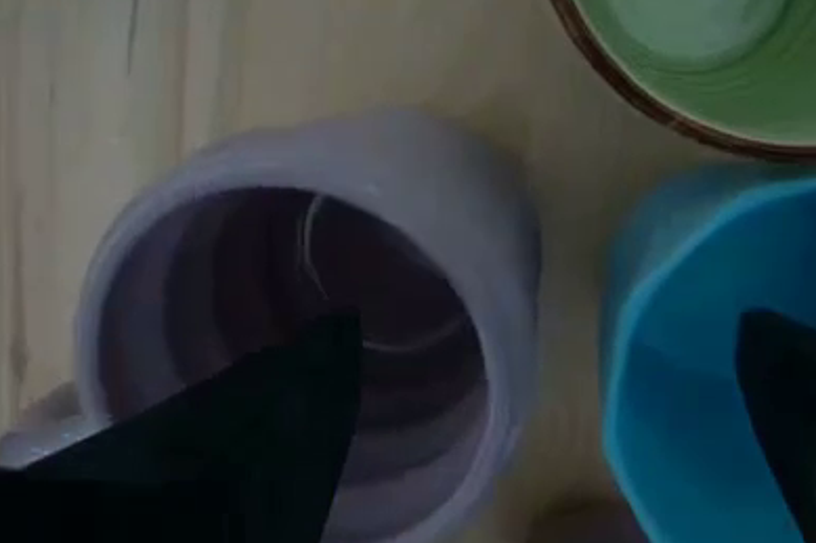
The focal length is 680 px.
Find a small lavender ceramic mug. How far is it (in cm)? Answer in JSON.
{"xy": [355, 244], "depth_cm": 22.0}
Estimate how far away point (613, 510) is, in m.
0.23
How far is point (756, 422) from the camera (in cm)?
10.2
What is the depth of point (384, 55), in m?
0.21
